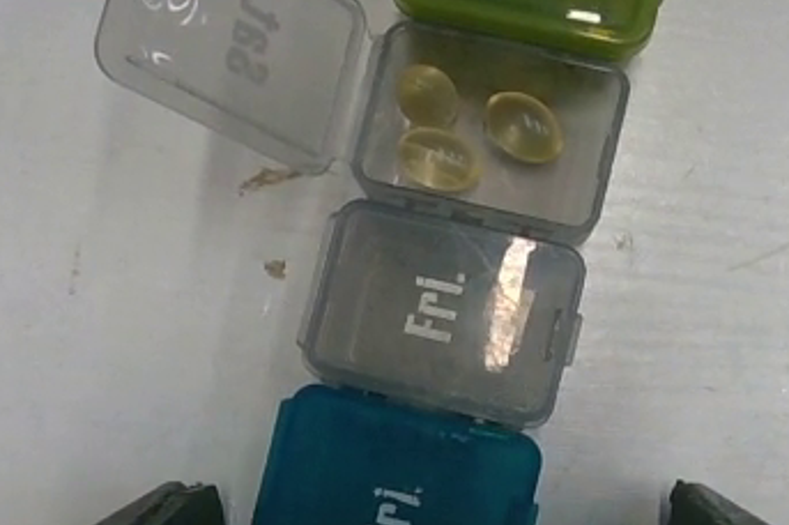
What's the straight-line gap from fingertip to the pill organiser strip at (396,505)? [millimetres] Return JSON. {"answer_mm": 19}
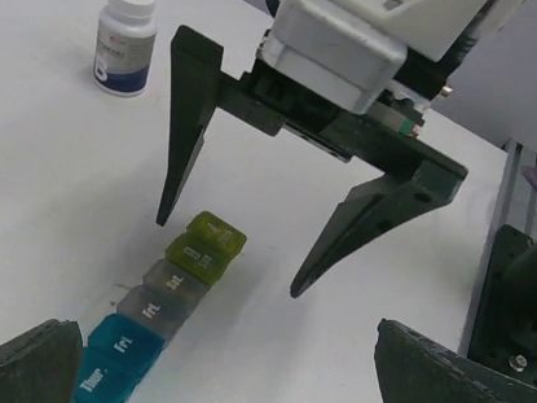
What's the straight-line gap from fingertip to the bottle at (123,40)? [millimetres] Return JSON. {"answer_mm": 367}
